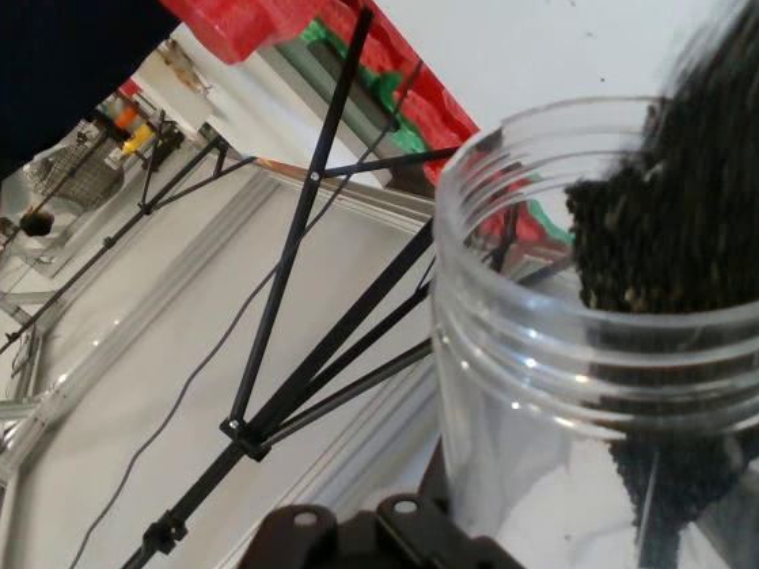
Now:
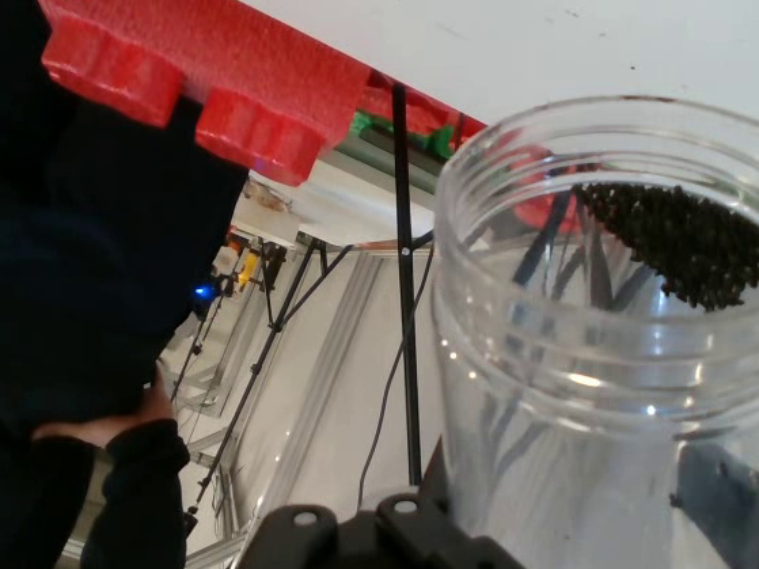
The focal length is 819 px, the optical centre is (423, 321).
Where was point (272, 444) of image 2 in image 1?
[96, 326]
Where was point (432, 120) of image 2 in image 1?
[386, 60]
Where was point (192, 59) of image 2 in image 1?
out of view
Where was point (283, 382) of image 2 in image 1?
[132, 267]
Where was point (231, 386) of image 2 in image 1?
[75, 252]
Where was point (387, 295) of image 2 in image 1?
[273, 220]
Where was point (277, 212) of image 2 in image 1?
[192, 92]
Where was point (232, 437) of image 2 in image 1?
[58, 304]
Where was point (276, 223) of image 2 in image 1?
[186, 103]
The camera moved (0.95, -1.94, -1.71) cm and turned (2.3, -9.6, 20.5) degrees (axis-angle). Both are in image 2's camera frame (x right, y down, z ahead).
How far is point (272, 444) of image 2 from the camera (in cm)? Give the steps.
Match in image 1: (96, 326)
Lens distortion: small
Without the rotation = (96, 326) rotated by (-2.3, 9.6, -20.5) degrees = (270, 443)
Shift in x = 270 - 272 = -2 px, too small to triangulate
Depth by eye ~ 328.2 cm
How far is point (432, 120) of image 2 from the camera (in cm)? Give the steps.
Match in image 1: (386, 60)
Lens distortion: small
Without the rotation = (386, 60) rotated by (-2.3, 9.6, -20.5) degrees = (438, 101)
Shift in y = 101 - 120 = -19 px
Pixels from centre = 101 - 321 = -220 px
Depth = (focal length * move down - pixels from centre * move ahead) / shift = (819 * (-1.94) - (-220) * (-1.71)) / (-19) = (-1588.86 - 376.2) / (-19) = -1965.06 / (-19) = 103.4 cm
